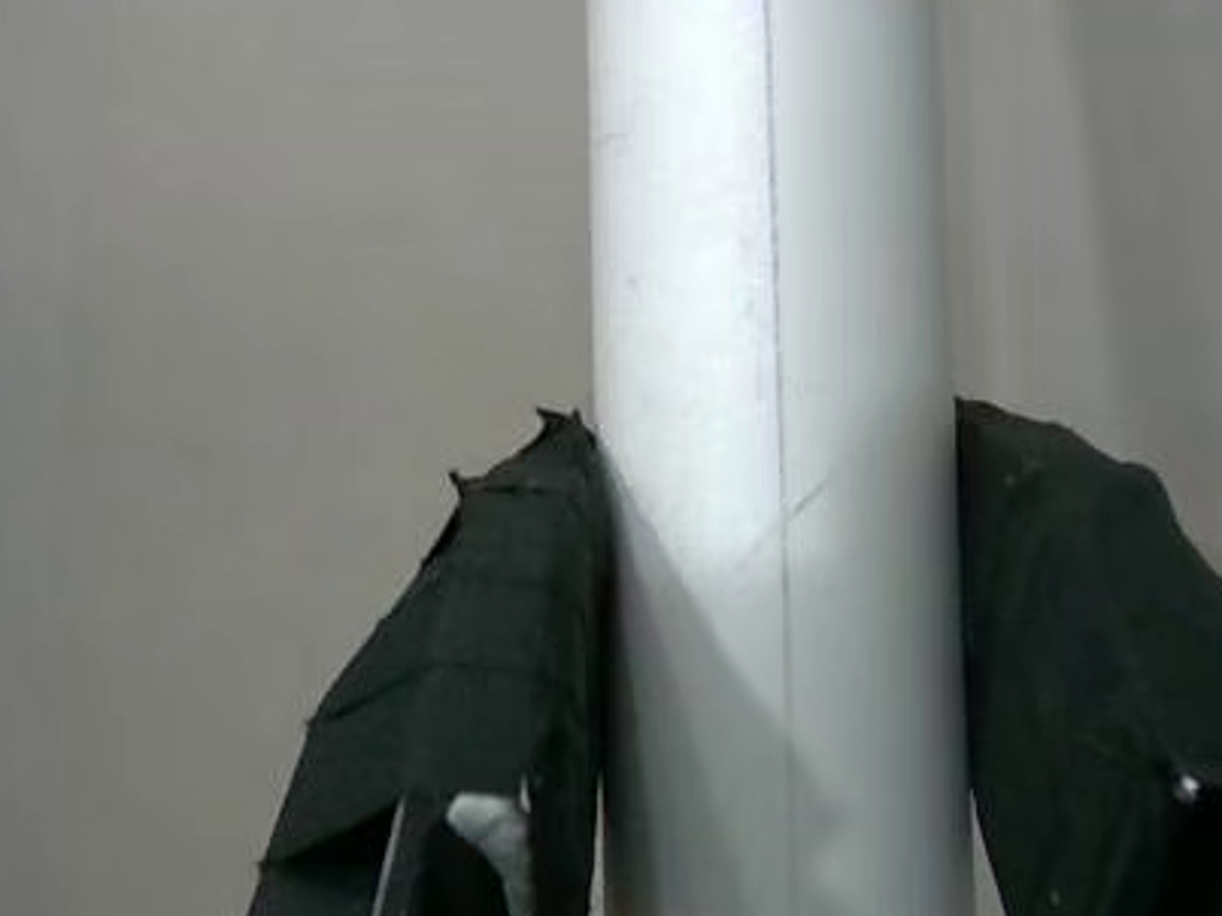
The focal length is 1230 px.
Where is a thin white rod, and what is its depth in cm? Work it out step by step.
Pixel: (774, 383)
Edge pixels: (595, 355), (944, 348)
Apparent size = sqrt((944 - 595)**2 + (355 - 348)**2) = 349 px
True size ~ 2.6 cm
Depth = focal length * true size / apparent size = 1230 * 2.6 / 349 = 9.2 cm
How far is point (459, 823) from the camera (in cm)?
6.1
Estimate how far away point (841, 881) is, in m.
0.080
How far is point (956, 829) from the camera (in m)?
0.084
